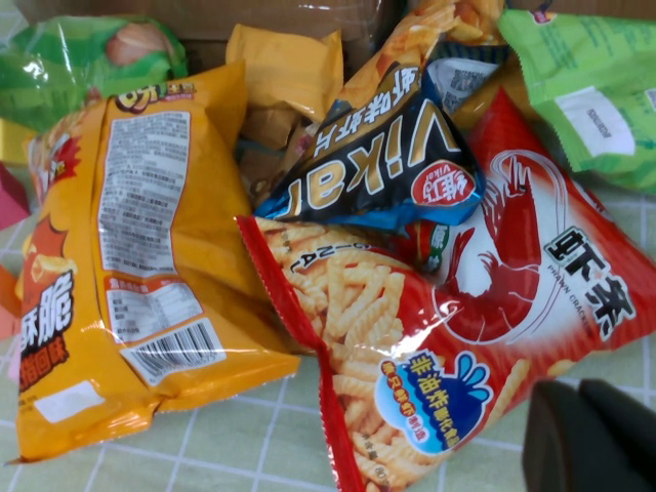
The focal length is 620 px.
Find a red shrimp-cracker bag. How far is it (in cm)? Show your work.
Position in the image: (538, 284)
Edges: (318, 356), (607, 216)
Size in the image = √((607 − 318)² + (356 − 216)²) = 321 px
Real size ≈ 17.2 cm
Distance from the camera = focal length × real size ÷ size in the image = 620 × 17.2 ÷ 321 = 33.2 cm
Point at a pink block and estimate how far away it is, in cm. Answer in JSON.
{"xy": [14, 205], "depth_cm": 46.6}
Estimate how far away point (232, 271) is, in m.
0.360
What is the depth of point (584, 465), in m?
0.087
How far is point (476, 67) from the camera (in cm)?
39.9
